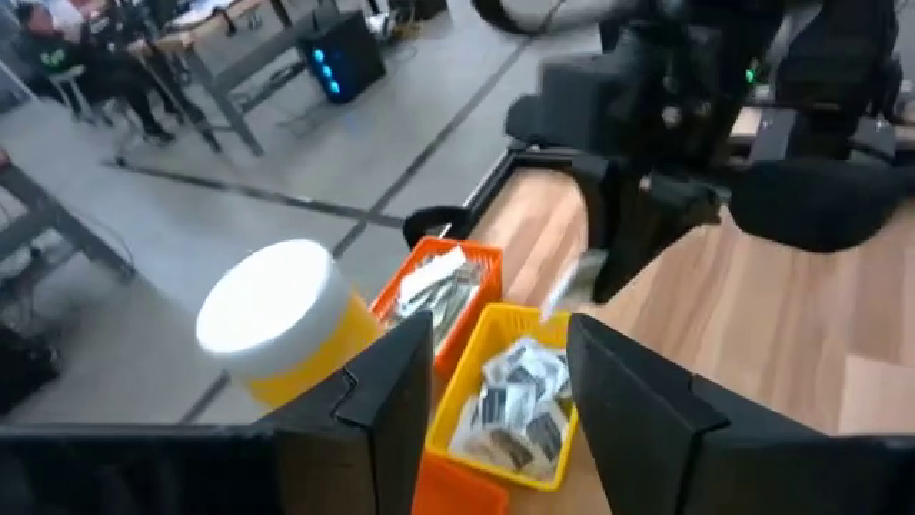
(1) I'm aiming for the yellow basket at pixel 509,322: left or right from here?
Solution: To line up with the yellow basket at pixel 509,322, the gripper must shift right.
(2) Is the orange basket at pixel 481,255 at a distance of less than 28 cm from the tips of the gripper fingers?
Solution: No
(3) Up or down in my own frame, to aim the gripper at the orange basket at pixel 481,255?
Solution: For pointing at the orange basket at pixel 481,255, the required vertical shift in the gripper's frame is down.
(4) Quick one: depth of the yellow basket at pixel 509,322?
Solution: The camera is separated from the yellow basket at pixel 509,322 by 45.7 cm.
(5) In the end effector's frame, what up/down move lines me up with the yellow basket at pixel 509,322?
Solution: In the gripper's own frame, the vertical correction needed to align with the yellow basket at pixel 509,322 is 15.7 cm down.
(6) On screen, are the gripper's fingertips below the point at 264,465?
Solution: No.
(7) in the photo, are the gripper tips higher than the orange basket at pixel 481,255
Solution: No.
